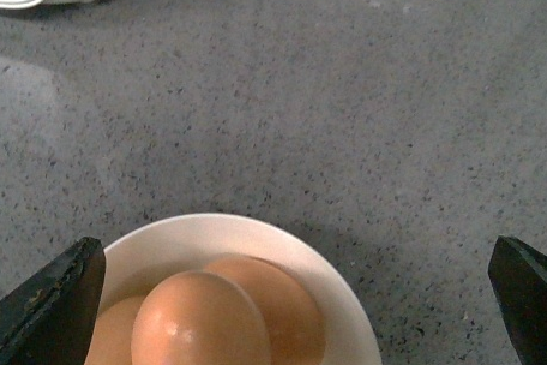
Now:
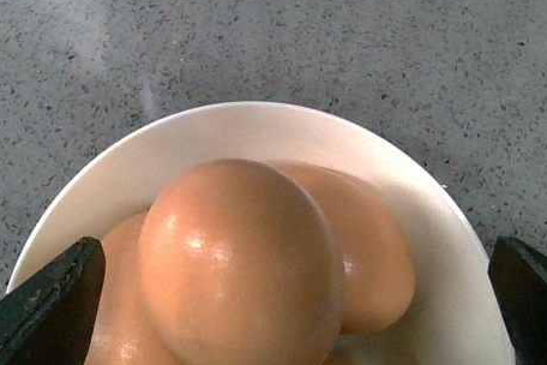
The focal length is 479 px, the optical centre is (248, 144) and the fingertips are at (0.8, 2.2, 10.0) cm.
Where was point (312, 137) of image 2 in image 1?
[250, 239]
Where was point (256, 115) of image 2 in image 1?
[208, 223]
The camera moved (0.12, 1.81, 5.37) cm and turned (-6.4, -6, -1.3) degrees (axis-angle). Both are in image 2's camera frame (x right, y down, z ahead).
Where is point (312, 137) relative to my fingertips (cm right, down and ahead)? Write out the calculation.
Match in image 1: (250, 239)
Lens distortion: small
Corrected for the turn = (250, 239) rotated by (6.4, 6, 1.3) degrees = (298, 185)
Shift in y = 185 − 137 = 48 px
Pixels from centre = 185 − 144 = 41 px
Depth = (focal length × move down − pixels from centre × move ahead) / shift = (479 × 1.81 − 41 × 5.37) / 48 = (866.99 − 220.17) / 48 = 646.82 / 48 = 13.5 cm
Right of the camera = (x − centre x) × depth / focal length = (312 − 248) × 13.5 / 479 = 1.8 cm
Down from the camera = (y − centre y) × depth / focal length = (137 − 144) × 13.5 / 479 = -0.2 cm
Offset = (right, down, depth) − fingertips = (1.8, -0.2, 13.5) − (0.8, 2.2, 10.0) = (1.0, -2.4, 3.5) cm
Would closing now pinch that exact spot? no
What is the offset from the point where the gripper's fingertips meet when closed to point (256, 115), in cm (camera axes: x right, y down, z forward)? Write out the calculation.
Match in image 1: (208, 223)
Lens distortion: small
Corrected for the turn = (208, 223) rotated by (6.4, 6, 1.3) degrees = (257, 168)
Shift in y = 168 − 115 = 53 px
Pixels from centre = 168 − 144 = 24 px
Depth = (focal length × move down − pixels from centre × move ahead) / shift = (479 × 1.81 − 24 × 5.37) / 53 = (866.99 − 128.88) / 53 = 738.11 / 53 = 13.9 cm
Right of the camera = (x − centre x) × depth / focal length = (256 − 248) × 13.9 / 479 = 0.2 cm
Down from the camera = (y − centre y) × depth / focal length = (115 − 144) × 13.9 / 479 = -0.8 cm
Offset = (right, down, depth) − fingertips = (0.2, -0.8, 13.9) − (0.8, 2.2, 10.0) = (-0.6, -3.0, 3.9) cm
Would closing now pinch that exact spot? no
